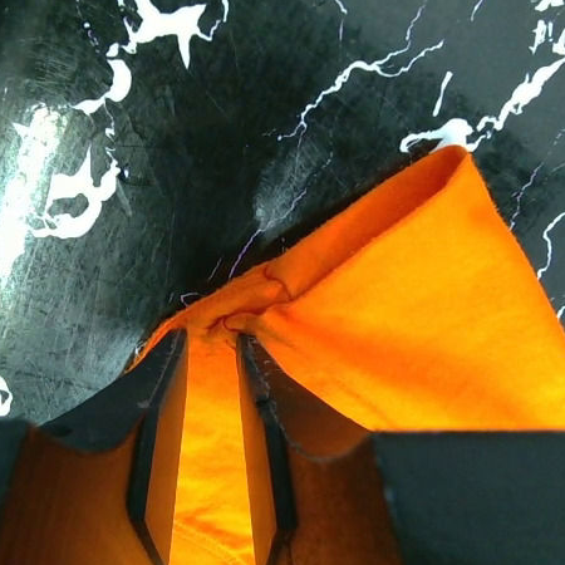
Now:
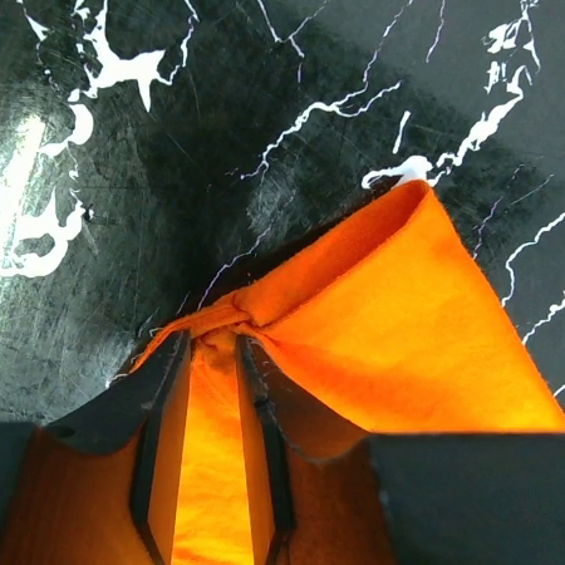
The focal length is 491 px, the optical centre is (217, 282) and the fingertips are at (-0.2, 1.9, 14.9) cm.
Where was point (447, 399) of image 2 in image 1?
[478, 376]
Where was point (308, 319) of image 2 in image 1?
[342, 284]
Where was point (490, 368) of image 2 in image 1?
[522, 342]
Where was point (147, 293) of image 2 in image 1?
[179, 256]
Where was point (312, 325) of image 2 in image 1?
[345, 292]
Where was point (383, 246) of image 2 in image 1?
[421, 210]
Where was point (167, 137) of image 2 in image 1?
[205, 95]
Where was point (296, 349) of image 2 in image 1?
[328, 320]
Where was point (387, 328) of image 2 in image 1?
[420, 297]
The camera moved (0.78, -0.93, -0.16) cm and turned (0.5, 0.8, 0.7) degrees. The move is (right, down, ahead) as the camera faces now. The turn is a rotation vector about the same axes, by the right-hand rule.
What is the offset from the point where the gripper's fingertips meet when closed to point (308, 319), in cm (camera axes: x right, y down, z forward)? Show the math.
In image 1: (342, 284)
Lens distortion: small
Without the rotation = (342, 284) rotated by (-0.5, -0.8, -0.7) degrees = (335, 287)
Disparity in y = 287 - 319 = -32 px
Pixels from centre = 287 - 282 = 5 px
Depth = (focal length · move down - pixels from centre · move ahead) / disparity = (491 · (-0.93) - 5 · (-0.16)) / (-32) = (-456.63 - (-0.8)) / (-32) = -455.83 / (-32) = 14.2 cm
Right of the camera = (x - centre x) · depth / focal length = (308 - 217) · 14.2 / 491 = 2.6 cm
Down from the camera = (y - centre y) · depth / focal length = (319 - 282) · 14.2 / 491 = 1.1 cm
Offset = (right, down, depth) - fingertips = (2.6, 1.1, 14.2) - (-0.2, 1.9, 14.9) = (2.8, -0.8, -0.7) cm
Would closing now pinch that exact spot? maybe
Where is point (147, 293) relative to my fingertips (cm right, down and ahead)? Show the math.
In image 1: (179, 256)
Lens distortion: small
Without the rotation = (179, 256) rotated by (-0.5, -0.8, -0.7) degrees = (172, 261)
Disparity in y = 261 - 293 = -32 px
Pixels from centre = 261 - 282 = -21 px
Depth = (focal length · move down - pixels from centre · move ahead) / disparity = (491 · (-0.93) - (-21) · (-0.16)) / (-32) = (-456.63 - 3.36) / (-32) = -459.99 / (-32) = 14.4 cm
Right of the camera = (x - centre x) · depth / focal length = (147 - 217) · 14.4 / 491 = -2.1 cm
Down from the camera = (y - centre y) · depth / focal length = (293 - 282) · 14.4 / 491 = 0.3 cm
Offset = (right, down, depth) - fingertips = (-2.1, 0.3, 14.4) - (-0.2, 1.9, 14.9) = (-1.9, -1.6, -0.5) cm
Would closing now pinch that exact spot? maybe
